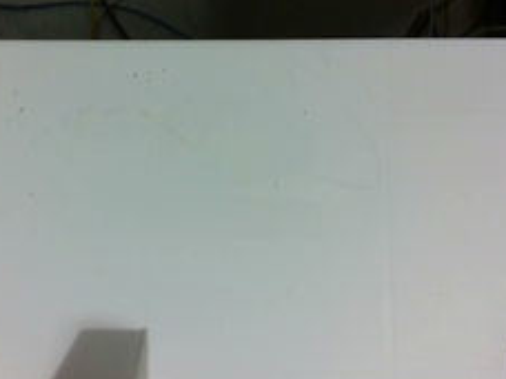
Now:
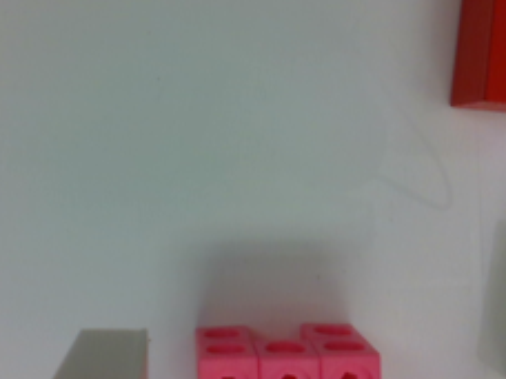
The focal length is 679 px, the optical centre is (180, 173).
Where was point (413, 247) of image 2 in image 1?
out of view
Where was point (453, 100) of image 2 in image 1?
out of view
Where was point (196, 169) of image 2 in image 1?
out of view
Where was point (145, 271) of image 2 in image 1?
out of view
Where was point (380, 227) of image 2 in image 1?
out of view
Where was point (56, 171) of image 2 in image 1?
out of view
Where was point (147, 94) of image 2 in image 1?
out of view
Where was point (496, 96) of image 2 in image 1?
out of view
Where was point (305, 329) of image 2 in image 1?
out of view
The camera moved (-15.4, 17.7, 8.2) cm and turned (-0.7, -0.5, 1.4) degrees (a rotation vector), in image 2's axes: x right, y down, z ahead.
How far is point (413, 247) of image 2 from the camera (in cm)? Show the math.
In image 1: out of view, so can't triangulate
Estimated depth: about 24.8 cm
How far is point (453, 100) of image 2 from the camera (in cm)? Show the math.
In image 1: out of view, so can't triangulate
Estimated depth: about 24.3 cm
